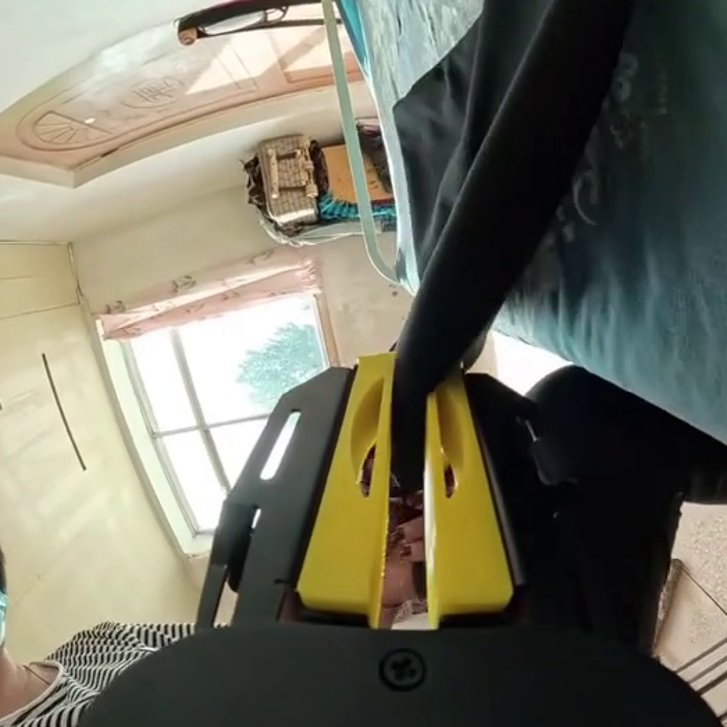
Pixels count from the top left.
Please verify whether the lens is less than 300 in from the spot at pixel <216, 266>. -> yes
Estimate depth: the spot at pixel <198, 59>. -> Approximately 1389 mm.
